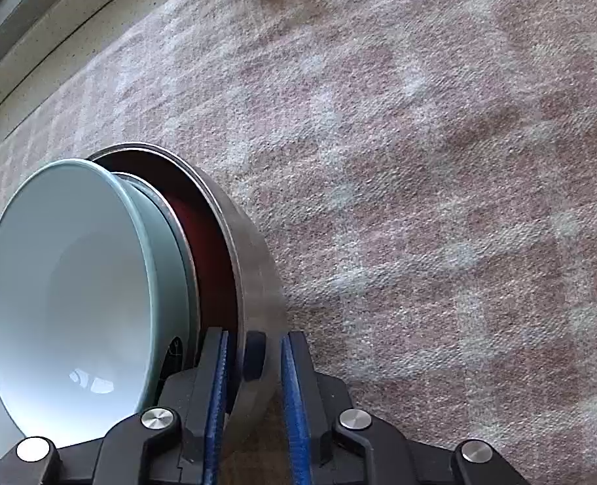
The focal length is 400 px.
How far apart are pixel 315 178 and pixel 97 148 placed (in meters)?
0.18

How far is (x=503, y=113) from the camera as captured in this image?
0.16m

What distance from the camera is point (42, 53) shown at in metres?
0.42

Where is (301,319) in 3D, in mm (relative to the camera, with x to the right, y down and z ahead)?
(2, 35, 182)

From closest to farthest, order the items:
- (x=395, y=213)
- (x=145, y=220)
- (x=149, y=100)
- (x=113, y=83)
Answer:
(x=145, y=220) < (x=395, y=213) < (x=149, y=100) < (x=113, y=83)

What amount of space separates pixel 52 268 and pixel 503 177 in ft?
0.64

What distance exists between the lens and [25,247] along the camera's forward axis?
0.471 ft

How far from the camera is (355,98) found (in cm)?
19.0

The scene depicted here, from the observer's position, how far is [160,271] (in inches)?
4.24

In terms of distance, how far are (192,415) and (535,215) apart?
0.483 feet

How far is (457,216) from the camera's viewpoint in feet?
0.53

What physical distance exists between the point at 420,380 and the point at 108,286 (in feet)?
0.44

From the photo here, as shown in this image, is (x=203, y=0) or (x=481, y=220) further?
(x=203, y=0)

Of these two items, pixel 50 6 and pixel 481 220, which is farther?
pixel 50 6

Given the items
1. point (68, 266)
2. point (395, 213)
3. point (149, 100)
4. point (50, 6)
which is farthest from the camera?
point (50, 6)

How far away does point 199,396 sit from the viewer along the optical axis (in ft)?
0.27

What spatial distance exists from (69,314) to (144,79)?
0.19 meters

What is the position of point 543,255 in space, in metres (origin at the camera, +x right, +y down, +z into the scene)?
(0.100, 0.005, 0.143)

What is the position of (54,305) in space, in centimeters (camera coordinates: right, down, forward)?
(-10.2, 2.7, 14.7)

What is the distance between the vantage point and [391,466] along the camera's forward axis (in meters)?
0.07

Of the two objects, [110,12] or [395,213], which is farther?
[110,12]

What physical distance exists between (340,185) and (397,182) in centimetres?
2.7

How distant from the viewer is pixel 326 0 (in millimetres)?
208
